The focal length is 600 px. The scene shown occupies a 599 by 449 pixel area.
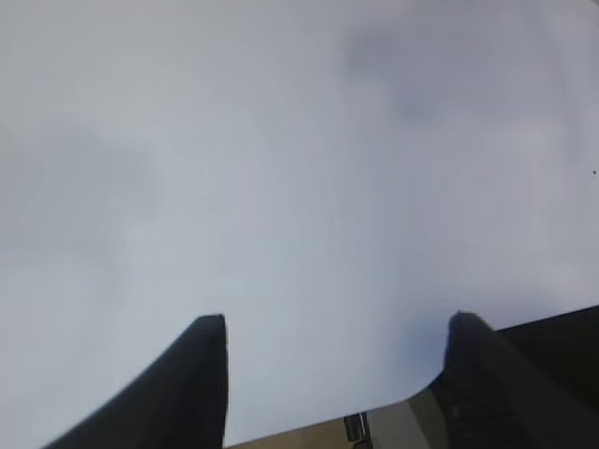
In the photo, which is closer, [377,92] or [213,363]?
[213,363]

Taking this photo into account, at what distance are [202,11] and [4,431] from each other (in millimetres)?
243

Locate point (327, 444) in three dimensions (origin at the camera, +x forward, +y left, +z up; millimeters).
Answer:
(1144, -53, -413)

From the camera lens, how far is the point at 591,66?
31.0cm

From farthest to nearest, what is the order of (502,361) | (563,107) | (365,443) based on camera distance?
(365,443) > (563,107) > (502,361)

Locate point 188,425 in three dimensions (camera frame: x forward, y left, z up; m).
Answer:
(0.095, 0.017, -0.031)

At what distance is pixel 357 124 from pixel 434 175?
0.049 meters

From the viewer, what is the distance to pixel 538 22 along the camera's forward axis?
12.14 inches

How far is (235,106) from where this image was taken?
0.313 metres

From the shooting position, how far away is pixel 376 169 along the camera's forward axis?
315 millimetres

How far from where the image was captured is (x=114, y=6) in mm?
311

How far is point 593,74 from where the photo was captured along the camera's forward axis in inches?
12.21

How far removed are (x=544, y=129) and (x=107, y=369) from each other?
264mm

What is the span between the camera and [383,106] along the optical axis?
312mm

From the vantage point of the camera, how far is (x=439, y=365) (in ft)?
1.057

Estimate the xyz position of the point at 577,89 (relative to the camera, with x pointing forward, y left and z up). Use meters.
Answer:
(0.311, -0.148, 0.072)

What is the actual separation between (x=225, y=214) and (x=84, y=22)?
0.401ft

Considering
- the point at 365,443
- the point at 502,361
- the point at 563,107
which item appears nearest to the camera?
the point at 502,361

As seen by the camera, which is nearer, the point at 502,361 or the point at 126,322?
the point at 502,361

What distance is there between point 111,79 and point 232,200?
3.49 inches

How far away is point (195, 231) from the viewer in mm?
318

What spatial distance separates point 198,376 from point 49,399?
0.263 metres

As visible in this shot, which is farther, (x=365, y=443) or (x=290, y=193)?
(x=365, y=443)
